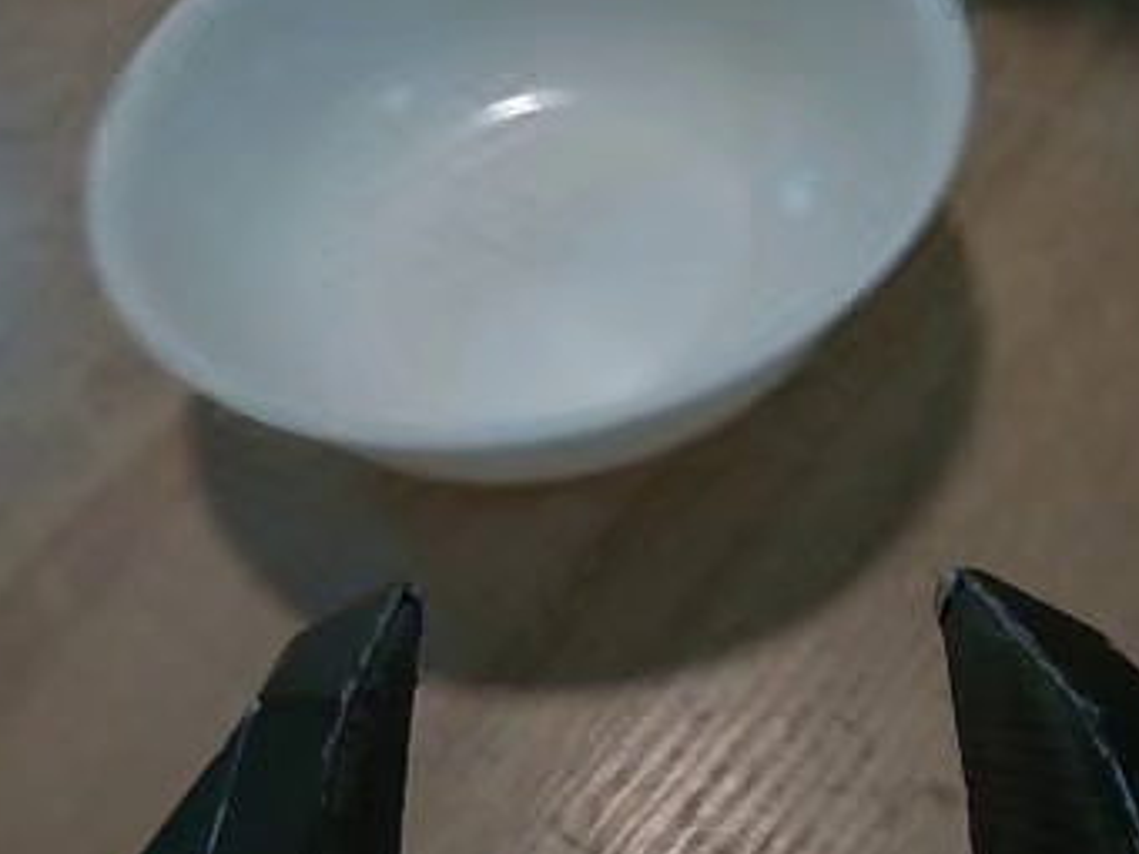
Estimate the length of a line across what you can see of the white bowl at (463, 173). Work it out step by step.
Physical size ≈ 14.1 cm
Edges: (95, 260), (969, 54)
Size in the image = sqrt((969 - 95)^2 + (260 - 54)^2) = 898 px
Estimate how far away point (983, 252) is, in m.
0.253
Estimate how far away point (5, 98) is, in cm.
33.2
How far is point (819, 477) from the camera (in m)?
0.233
